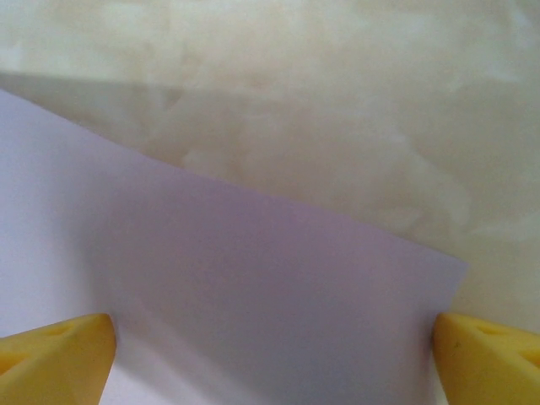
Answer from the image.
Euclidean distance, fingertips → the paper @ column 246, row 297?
0.5in
